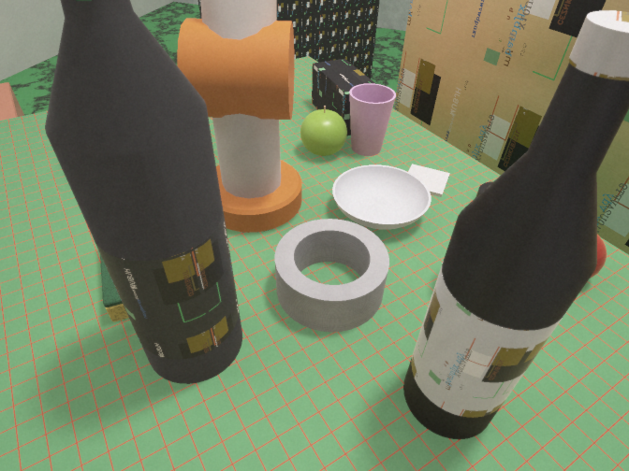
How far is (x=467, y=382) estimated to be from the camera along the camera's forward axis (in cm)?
28.7

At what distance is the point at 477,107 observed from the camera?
0.964 m

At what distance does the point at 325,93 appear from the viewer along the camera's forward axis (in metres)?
0.710

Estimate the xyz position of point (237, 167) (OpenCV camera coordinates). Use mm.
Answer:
(-87, -77, 483)

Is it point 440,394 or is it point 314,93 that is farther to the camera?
point 314,93

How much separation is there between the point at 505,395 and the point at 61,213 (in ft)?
1.736

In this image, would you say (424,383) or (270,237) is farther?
(270,237)

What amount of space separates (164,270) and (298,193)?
0.889 feet

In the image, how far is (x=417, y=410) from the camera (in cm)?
34.7

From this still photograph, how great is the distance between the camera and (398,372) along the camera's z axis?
1.263 ft

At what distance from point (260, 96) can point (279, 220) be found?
155mm

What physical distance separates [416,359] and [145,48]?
27.5cm

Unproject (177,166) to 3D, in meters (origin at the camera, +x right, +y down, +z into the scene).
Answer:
(-0.076, -0.038, 0.236)

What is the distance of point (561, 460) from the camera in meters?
0.333

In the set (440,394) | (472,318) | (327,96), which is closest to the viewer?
(472,318)

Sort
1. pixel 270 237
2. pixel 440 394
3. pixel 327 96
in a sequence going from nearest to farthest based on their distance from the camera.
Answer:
pixel 440 394
pixel 270 237
pixel 327 96

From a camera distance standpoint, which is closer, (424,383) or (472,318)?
(472,318)

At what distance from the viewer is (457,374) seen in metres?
0.287

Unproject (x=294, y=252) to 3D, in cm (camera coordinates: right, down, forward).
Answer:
(-2.0, 1.7, 42.8)

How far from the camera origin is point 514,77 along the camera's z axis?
86.3 cm

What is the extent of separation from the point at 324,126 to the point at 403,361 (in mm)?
346

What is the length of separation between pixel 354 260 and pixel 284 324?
0.348 ft

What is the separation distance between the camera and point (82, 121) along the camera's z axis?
0.211 metres
